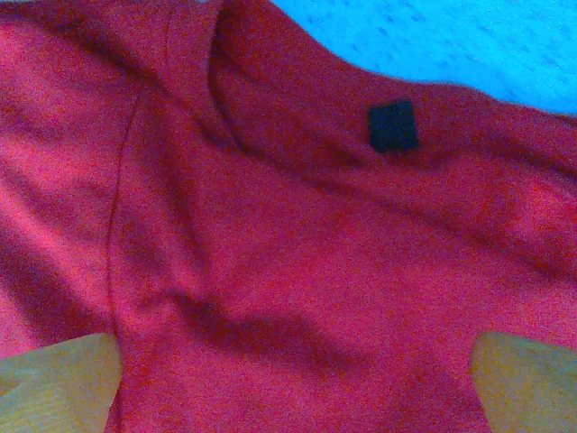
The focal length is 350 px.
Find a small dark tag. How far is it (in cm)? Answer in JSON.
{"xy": [394, 124], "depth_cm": 12.8}
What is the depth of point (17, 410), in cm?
6.1
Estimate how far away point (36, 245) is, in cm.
12.6
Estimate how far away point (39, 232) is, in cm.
12.5
